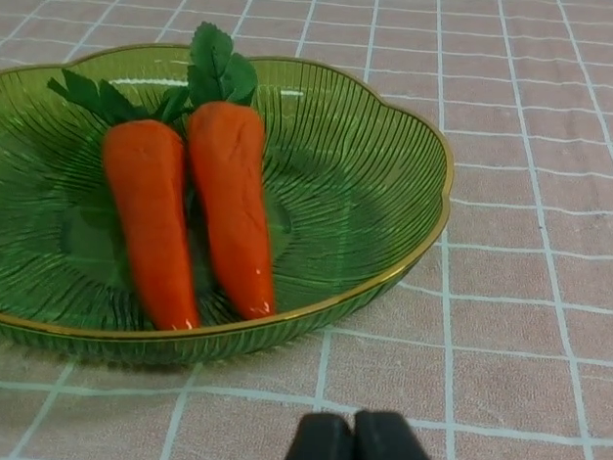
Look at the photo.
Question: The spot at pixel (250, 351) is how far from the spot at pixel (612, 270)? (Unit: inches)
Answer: 7.0

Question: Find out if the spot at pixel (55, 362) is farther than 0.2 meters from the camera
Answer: Yes.

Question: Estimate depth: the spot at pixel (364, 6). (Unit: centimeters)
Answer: 67.1

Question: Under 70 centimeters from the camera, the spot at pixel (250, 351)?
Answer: Yes.

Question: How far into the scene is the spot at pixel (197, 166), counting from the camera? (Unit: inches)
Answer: 15.6

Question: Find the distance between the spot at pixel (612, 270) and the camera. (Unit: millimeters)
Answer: 402

